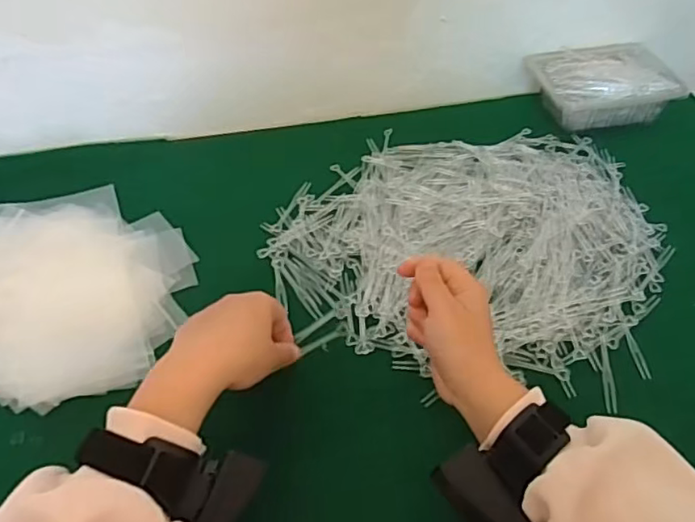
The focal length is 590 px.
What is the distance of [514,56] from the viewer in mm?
750

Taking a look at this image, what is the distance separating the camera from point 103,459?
1.234ft

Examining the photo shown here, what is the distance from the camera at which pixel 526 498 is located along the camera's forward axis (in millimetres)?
361

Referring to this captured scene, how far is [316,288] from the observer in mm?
575

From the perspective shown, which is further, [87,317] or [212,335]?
[87,317]

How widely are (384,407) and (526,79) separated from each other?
48.2 cm

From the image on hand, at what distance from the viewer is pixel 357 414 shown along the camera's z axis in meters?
0.517

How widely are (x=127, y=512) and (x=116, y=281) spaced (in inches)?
11.15

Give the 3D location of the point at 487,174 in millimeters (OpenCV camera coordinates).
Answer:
(160, -99, 652)

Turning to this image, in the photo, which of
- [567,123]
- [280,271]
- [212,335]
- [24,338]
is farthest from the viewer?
[567,123]

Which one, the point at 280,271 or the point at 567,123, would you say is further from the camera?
the point at 567,123

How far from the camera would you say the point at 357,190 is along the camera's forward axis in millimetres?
655

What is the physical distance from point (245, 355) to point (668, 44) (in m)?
0.715

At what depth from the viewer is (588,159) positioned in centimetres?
66.2

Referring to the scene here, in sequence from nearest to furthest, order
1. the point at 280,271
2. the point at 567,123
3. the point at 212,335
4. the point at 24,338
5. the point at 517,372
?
the point at 212,335
the point at 517,372
the point at 24,338
the point at 280,271
the point at 567,123

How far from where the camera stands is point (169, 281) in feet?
1.940

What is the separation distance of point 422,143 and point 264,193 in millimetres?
199

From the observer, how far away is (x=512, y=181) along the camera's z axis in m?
0.639

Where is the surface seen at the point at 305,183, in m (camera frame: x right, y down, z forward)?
(-0.042, -0.089, 0.682)

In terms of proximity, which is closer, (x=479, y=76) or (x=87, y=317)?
(x=87, y=317)

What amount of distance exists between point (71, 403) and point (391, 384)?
254 millimetres

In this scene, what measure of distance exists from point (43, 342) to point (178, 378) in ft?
0.627

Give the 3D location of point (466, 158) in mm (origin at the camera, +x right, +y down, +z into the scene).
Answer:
(142, -120, 678)
